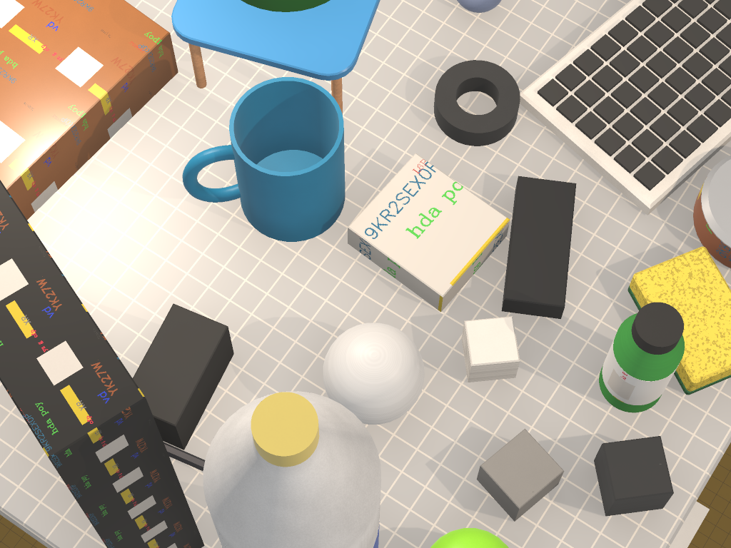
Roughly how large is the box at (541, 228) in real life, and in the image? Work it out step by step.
Physical size ≈ 9.9 cm
Opposite edges: (532, 315), (547, 180)
Apparent size = sqrt((547 - 532)^2 + (315 - 180)^2) = 136 px
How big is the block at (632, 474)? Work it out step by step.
Physical size ≈ 4.8 cm
Opposite edges: (628, 439), (638, 511)
Apparent size = sqrt((638 - 628)^2 + (511 - 439)^2) = 73 px
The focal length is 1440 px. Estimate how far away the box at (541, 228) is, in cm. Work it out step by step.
Depth = focal length * physical size / apparent size = 1440 * 9.9 / 136 = 104.8 cm
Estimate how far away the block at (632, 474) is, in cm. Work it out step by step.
Depth = focal length * physical size / apparent size = 1440 * 4.8 / 73 = 94.7 cm
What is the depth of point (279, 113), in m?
1.001
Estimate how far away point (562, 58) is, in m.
1.072
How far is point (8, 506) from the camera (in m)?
0.941
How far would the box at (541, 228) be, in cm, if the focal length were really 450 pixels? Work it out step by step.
Depth = focal length * physical size / apparent size = 450 * 9.9 / 136 = 32.8 cm
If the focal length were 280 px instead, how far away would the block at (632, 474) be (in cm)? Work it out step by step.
Depth = focal length * physical size / apparent size = 280 * 4.8 / 73 = 18.4 cm
